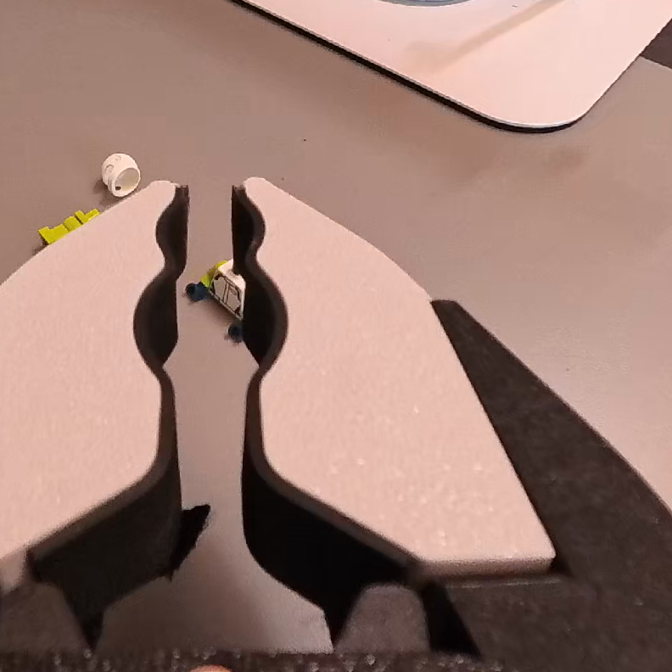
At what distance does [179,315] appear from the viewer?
0.207 m

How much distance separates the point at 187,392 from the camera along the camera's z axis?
0.195 meters

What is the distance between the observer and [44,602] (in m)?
0.060

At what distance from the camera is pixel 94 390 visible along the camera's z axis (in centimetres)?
7.9

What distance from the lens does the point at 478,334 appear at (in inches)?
3.78

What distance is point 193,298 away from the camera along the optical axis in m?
0.210
